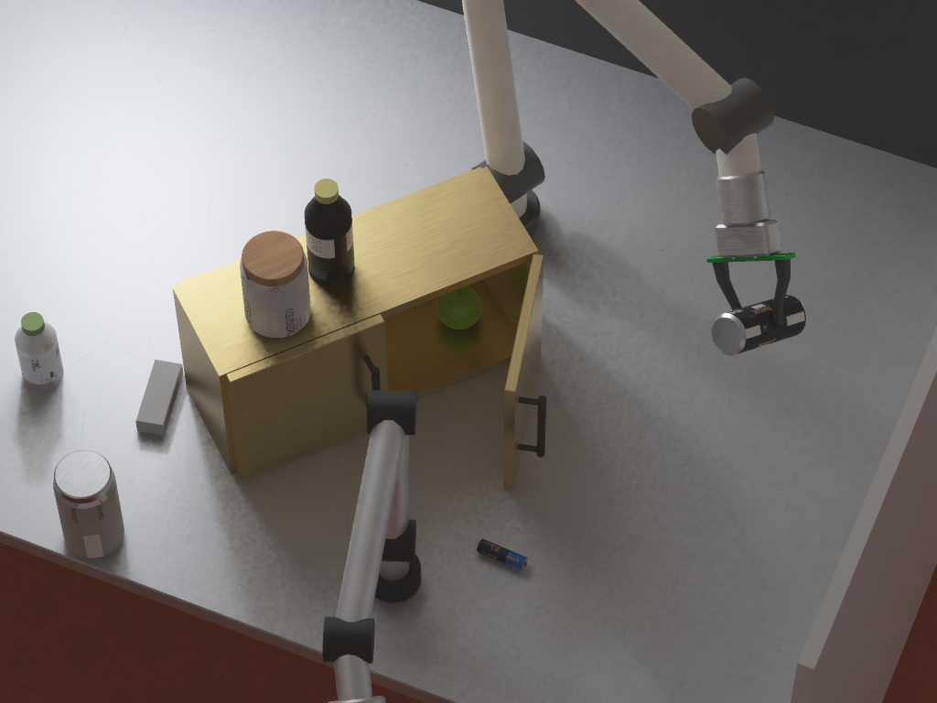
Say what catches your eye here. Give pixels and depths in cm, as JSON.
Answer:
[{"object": "block", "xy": [159, 397], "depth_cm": 416.8}]

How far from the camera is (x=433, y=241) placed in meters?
4.05

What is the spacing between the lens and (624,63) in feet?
14.79

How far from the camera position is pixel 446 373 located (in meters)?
4.20

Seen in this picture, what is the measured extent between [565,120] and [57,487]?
0.97 meters

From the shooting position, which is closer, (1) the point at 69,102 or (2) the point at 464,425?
(2) the point at 464,425

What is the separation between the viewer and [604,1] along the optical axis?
385.1 cm

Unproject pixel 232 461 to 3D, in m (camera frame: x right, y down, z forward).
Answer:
(-0.308, 0.144, 4.104)

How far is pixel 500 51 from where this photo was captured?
4080 millimetres

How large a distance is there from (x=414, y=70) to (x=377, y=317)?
0.64 m

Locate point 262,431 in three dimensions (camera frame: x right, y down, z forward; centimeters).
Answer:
(-26.6, 10.3, 405.2)

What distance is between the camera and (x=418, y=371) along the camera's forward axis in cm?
420.2

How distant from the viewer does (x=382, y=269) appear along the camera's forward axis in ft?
13.21

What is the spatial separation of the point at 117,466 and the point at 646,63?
0.89m

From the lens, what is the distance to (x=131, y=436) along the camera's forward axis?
416.3 cm

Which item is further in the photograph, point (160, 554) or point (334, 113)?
point (334, 113)

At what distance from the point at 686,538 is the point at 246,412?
59.3 centimetres

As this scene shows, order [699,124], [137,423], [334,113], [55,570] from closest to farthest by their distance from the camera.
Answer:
[699,124] → [137,423] → [334,113] → [55,570]
